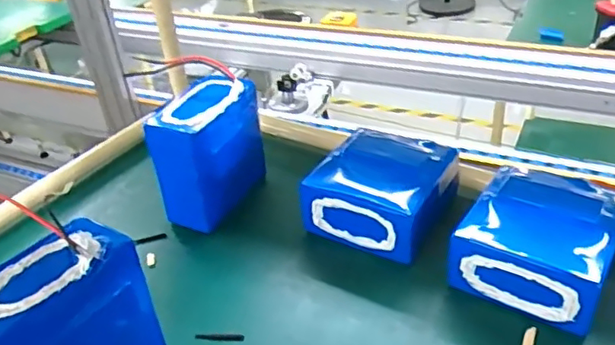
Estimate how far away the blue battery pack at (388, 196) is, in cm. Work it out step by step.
Edges: (309, 173), (440, 212)
Actual size ≈ 16.8 cm
Size in the image = √((440 − 309)² + (212 − 173)²) = 137 px
Focal length ≈ 590 px
Depth = focal length × actual size ÷ size in the image = 590 × 16.8 ÷ 137 = 72.4 cm
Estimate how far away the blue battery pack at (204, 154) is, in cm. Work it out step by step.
Edges: (206, 75), (206, 232)
Actual size ≈ 20.3 cm
Size in the image = 232 − 75 = 157 px
Depth = focal length × actual size ÷ size in the image = 590 × 20.3 ÷ 157 = 76.3 cm
